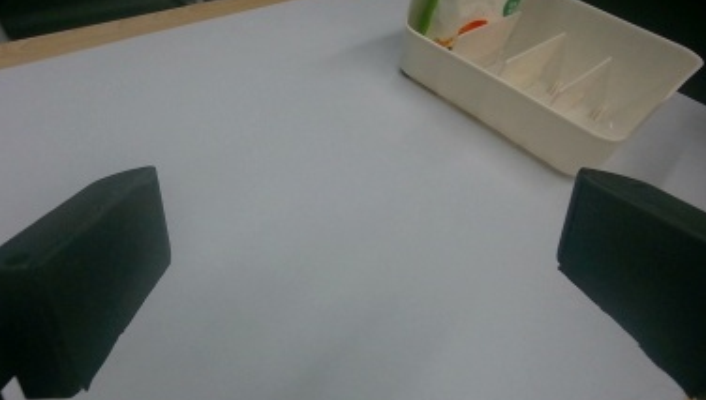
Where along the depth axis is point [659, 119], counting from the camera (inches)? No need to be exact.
19in.
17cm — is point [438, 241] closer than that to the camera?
No.
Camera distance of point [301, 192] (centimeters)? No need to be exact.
29cm.
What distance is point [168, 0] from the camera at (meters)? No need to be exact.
1.80m.
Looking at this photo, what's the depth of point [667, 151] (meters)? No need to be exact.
0.43m.
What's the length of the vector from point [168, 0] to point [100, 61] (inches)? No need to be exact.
69in.
